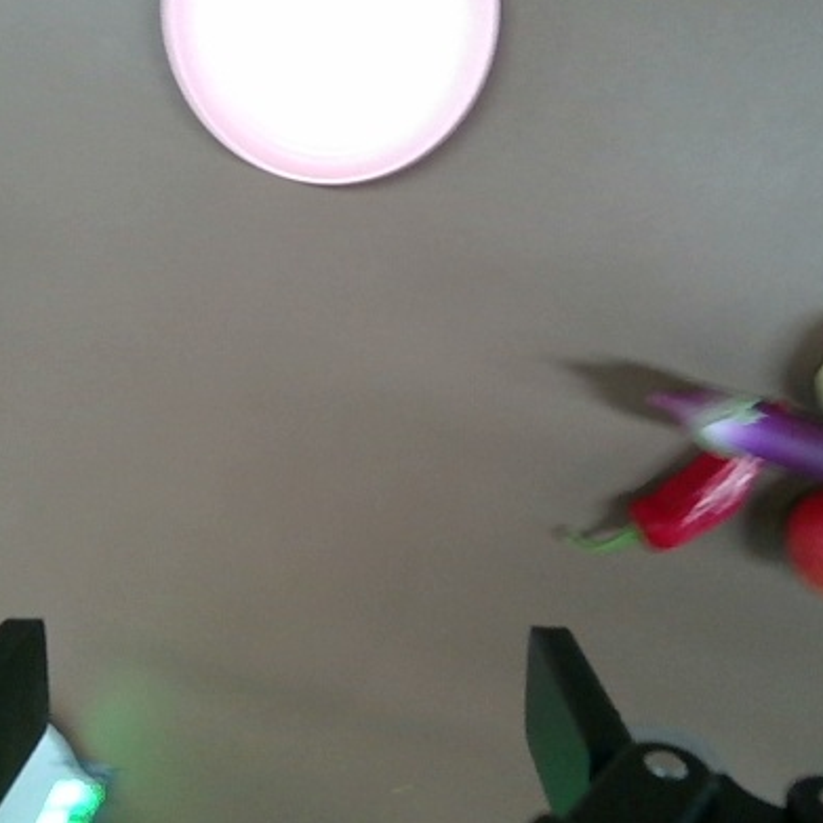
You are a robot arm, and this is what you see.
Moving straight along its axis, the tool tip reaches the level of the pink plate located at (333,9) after 35.9 cm.
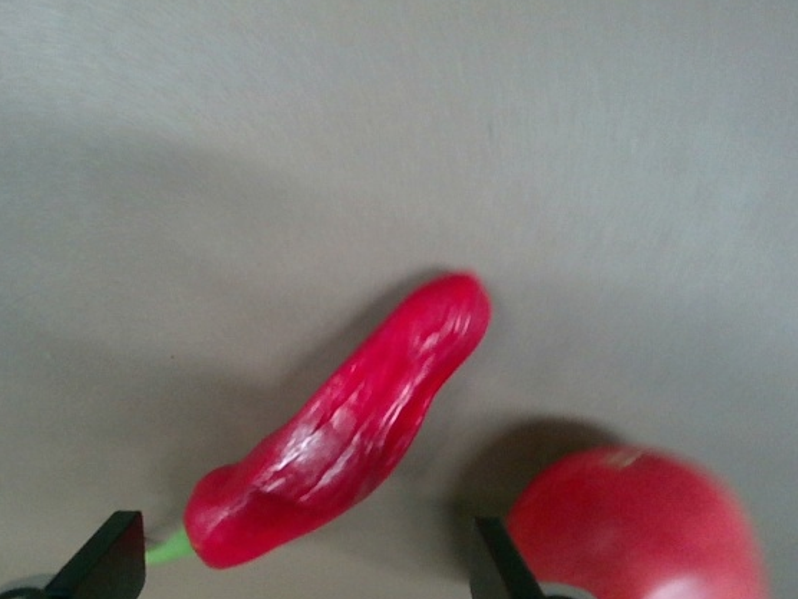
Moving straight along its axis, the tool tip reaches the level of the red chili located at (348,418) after 2.1 cm.
